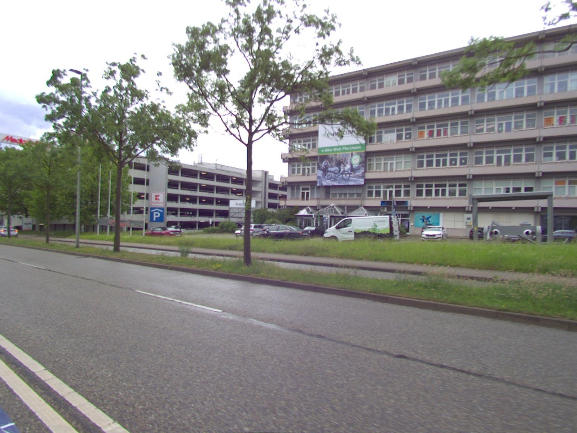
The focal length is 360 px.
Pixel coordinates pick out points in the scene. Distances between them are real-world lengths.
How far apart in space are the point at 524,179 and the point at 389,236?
3578 centimetres

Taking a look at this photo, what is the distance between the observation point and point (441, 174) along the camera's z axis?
52394 mm

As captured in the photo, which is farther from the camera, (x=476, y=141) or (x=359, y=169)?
(x=359, y=169)

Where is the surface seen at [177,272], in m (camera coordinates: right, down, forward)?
(-3.85, 1.89, 12.30)

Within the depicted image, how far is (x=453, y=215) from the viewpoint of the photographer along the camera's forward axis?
52.7 m

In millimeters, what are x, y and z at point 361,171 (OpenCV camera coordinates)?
(11532, -6893, 58242)

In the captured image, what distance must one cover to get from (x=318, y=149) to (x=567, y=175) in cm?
3345

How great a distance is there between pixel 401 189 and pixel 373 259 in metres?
48.7

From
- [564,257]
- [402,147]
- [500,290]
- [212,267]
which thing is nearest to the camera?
[500,290]

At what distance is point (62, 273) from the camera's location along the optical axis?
11176 mm

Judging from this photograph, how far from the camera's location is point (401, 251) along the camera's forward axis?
1791cm

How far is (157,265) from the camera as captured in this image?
13692 millimetres

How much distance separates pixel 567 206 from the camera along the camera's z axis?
1785 inches

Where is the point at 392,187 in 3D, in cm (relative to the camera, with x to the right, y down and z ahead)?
(1613, -441, 5732)

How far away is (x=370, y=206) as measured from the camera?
57.6m

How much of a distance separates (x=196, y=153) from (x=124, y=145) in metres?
4.01

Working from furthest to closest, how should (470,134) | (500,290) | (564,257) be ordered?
(470,134) > (564,257) > (500,290)

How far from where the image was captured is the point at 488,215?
50538 mm

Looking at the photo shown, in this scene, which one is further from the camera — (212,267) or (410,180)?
(410,180)

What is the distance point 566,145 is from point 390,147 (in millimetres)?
20987

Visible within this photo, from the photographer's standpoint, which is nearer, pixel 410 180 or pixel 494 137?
pixel 494 137

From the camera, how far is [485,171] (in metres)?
49.7

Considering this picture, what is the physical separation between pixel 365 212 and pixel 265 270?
4580 centimetres
